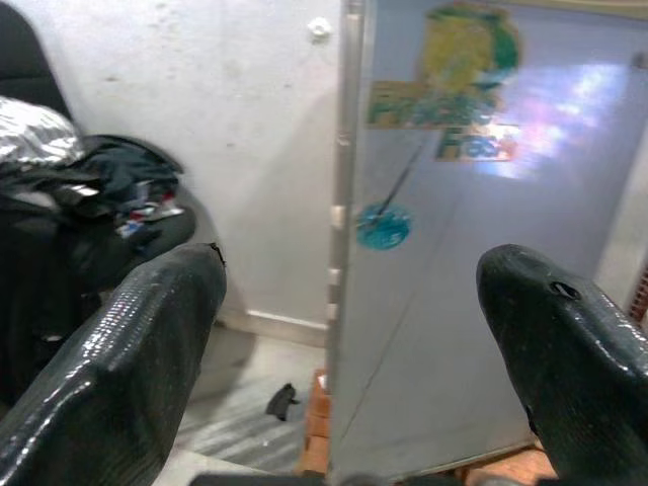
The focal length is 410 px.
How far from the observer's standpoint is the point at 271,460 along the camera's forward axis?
949 millimetres

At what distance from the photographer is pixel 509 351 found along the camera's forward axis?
0.088 metres

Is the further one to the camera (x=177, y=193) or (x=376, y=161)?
(x=177, y=193)

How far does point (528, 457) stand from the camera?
832 millimetres

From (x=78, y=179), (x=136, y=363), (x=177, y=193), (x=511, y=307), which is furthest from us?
(x=177, y=193)

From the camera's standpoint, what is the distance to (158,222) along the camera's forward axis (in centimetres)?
103.1

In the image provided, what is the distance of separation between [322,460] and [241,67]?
0.966 m

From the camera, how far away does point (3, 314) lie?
82.9 cm

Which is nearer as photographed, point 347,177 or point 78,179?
point 347,177

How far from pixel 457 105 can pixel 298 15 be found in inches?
26.45

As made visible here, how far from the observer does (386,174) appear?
0.483 metres

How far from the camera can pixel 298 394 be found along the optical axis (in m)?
1.141

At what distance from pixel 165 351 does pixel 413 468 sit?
85.0 cm

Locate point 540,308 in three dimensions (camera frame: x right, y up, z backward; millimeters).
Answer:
(40, -12, -76)

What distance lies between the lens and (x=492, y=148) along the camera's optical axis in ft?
1.680

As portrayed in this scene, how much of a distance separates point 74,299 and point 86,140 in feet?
1.348

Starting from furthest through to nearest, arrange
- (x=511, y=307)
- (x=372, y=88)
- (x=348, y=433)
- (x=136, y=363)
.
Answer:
(x=348, y=433)
(x=372, y=88)
(x=511, y=307)
(x=136, y=363)

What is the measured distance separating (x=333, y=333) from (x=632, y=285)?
0.796 metres

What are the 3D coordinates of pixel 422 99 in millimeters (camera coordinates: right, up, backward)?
(106, 160, -454)

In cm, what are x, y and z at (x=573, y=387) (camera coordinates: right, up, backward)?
(4.1, -2.4, -6.8)

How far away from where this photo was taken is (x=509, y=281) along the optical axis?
0.087 m

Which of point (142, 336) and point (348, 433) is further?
point (348, 433)

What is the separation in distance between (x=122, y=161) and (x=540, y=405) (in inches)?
44.20
